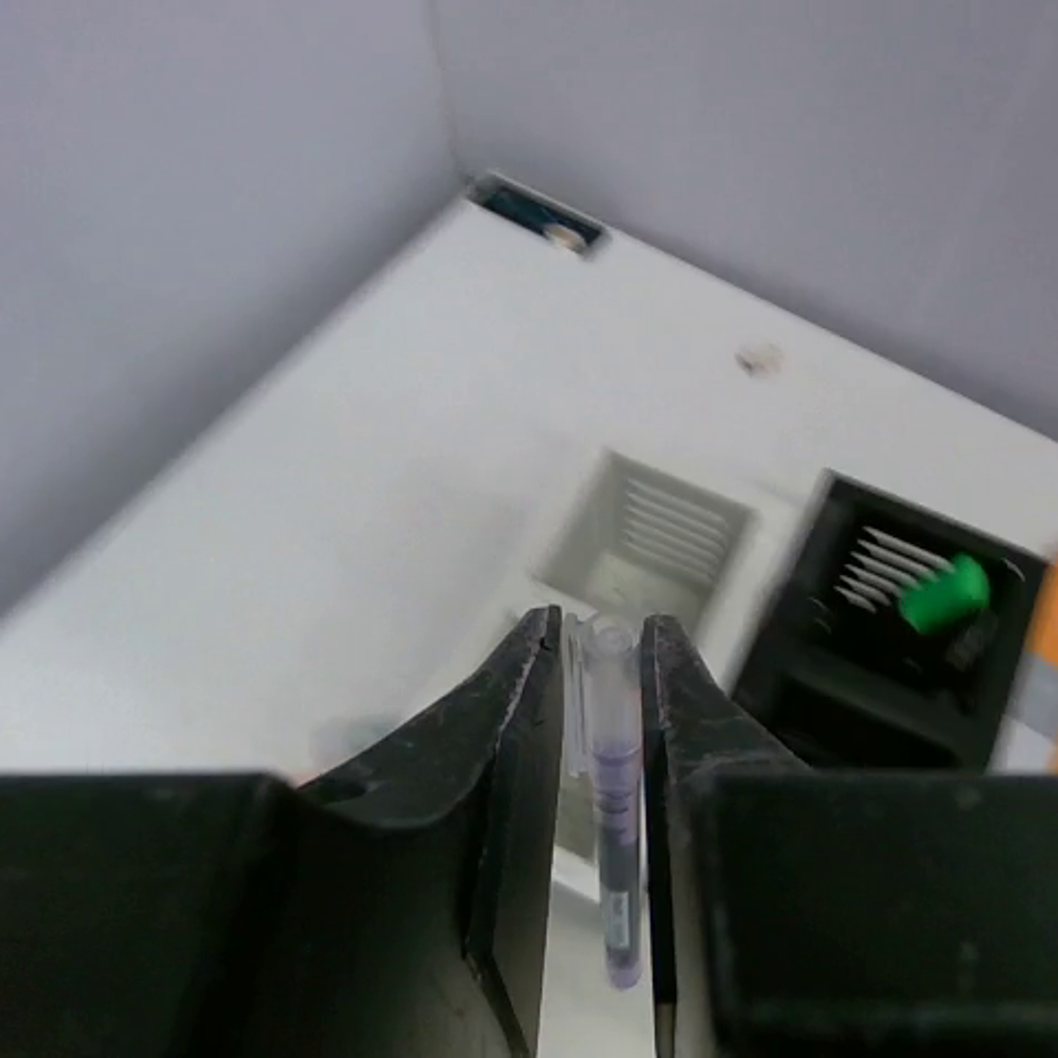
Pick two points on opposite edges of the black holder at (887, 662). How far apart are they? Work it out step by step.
True size: about 10.5 cm
Edge pixels: (773, 597), (1010, 693)
Apparent size = sqrt((1010 - 773)^2 + (693 - 597)^2) = 256 px
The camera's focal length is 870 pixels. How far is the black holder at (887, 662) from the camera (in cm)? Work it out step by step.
Distance from the camera = focal length * true size / apparent size = 870 * 10.5 / 256 = 35.7 cm
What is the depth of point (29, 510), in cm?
50.7
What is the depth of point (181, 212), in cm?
50.0
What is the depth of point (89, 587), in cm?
50.6
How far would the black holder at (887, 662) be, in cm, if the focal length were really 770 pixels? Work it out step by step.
Distance from the camera = focal length * true size / apparent size = 770 * 10.5 / 256 = 31.6 cm
